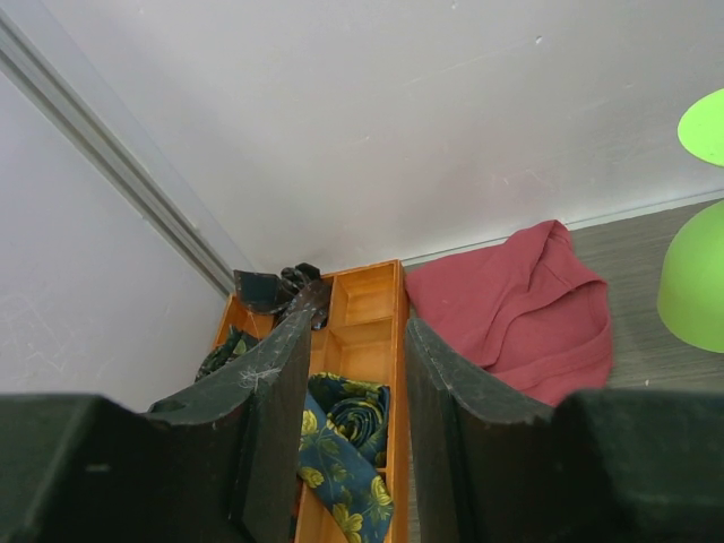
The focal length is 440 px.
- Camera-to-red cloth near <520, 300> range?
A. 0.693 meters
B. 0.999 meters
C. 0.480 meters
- C
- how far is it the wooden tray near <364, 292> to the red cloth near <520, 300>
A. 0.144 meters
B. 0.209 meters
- B
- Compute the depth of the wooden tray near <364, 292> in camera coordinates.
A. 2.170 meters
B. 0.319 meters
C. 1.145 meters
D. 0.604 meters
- D
